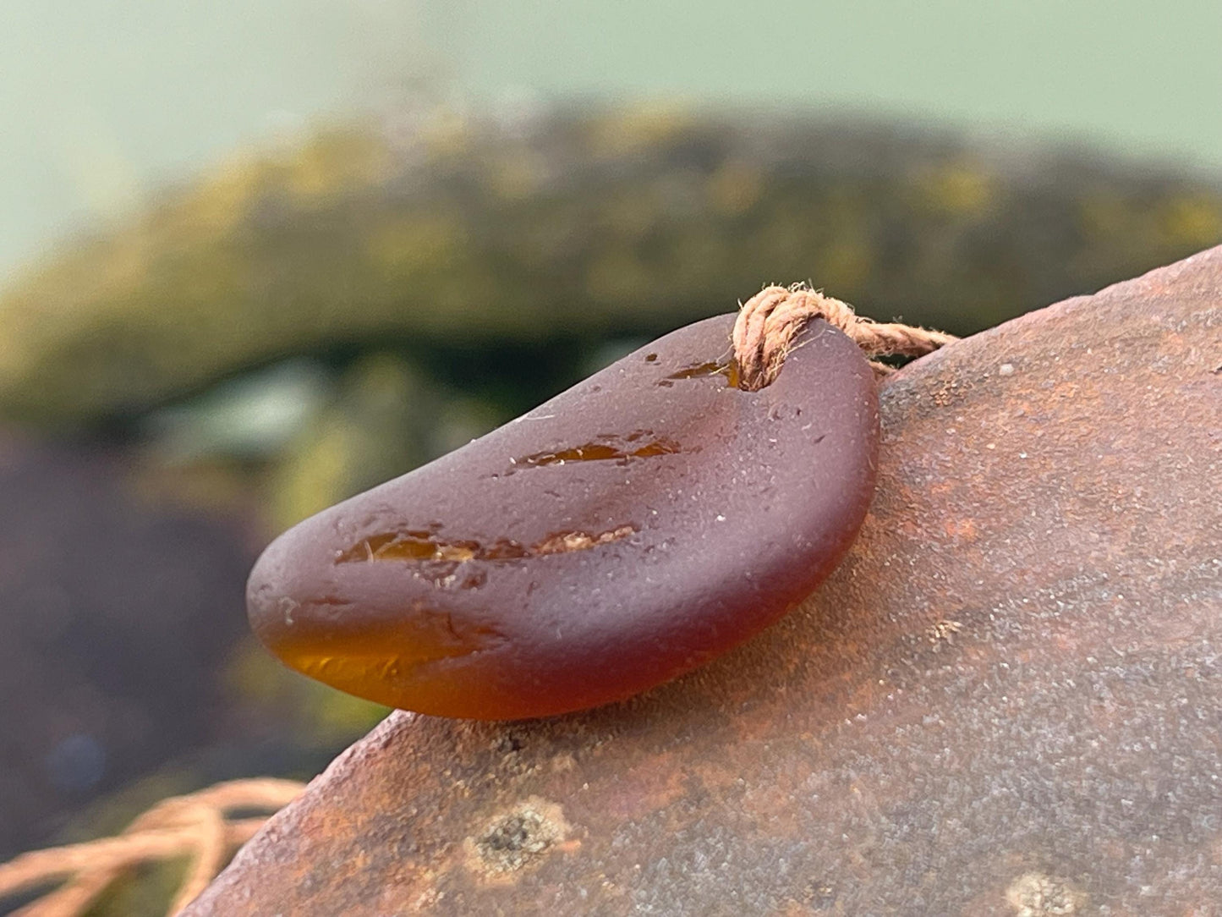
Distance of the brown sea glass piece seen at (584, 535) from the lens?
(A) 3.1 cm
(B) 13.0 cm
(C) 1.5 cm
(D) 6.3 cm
(D) 6.3 cm
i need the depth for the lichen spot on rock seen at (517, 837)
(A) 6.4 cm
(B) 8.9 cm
(A) 6.4 cm
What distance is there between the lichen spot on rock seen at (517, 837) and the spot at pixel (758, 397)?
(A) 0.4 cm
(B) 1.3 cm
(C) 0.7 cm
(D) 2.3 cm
(D) 2.3 cm
